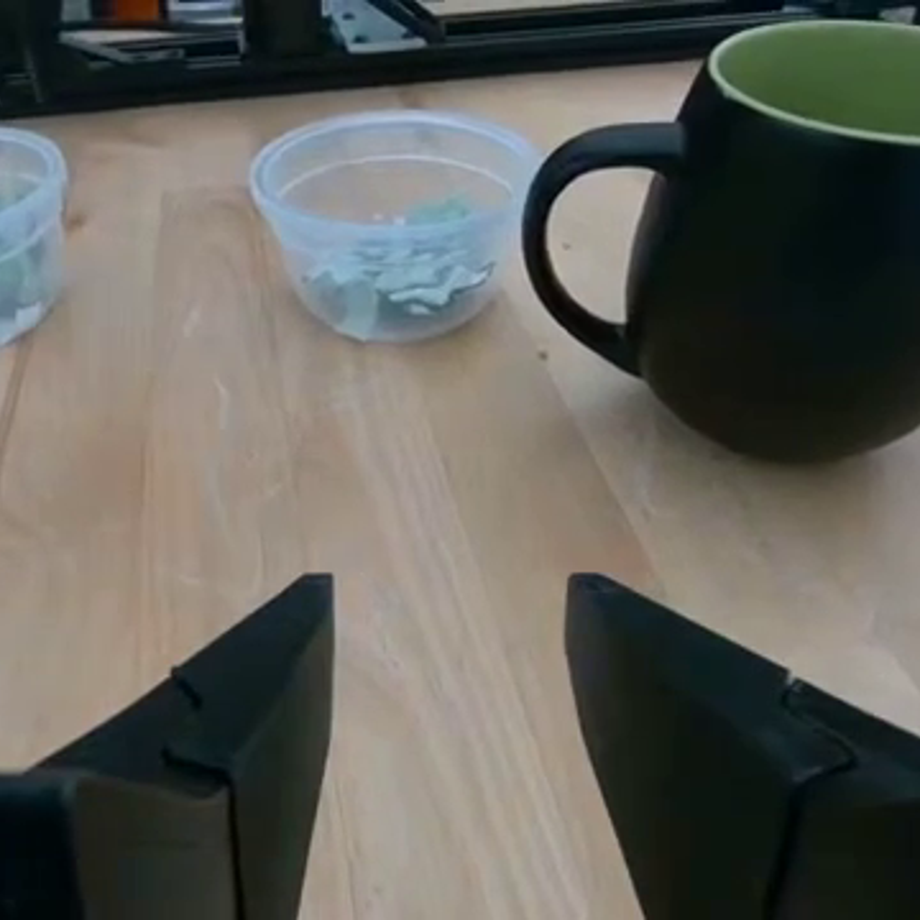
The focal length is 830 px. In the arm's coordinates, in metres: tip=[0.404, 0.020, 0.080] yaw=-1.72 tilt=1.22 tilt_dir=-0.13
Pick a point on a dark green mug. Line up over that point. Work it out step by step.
Dark green mug: pixel (849, 231)
Spot straight below the gripper: (444, 887)
Gap right in the picture ≈ 0.100 m
Gap up in the picture ≈ 0.107 m
Picture right, in the arm's axes = (cos(yaw), sin(yaw)) = (cos(-1.72), sin(-1.72)) = (-0.149, -0.989)
Picture up, in the arm's axes = (-sin(yaw), cos(yaw)) = (0.989, -0.149)
Move = gap right * picture right + gap up * picture up = 0.100 * (-0.149, -0.989) + 0.107 * (0.989, -0.149) = (0.091, -0.115) m
New position = tip + move = (0.404, 0.020) + (0.091, -0.115) = (0.495, -0.095) m
Length of the move = sqrt(0.091^2 + (-0.115)^2) = 0.147 m
Lined up already (within 0.02 m)? 0.147 >= 0.02, so no
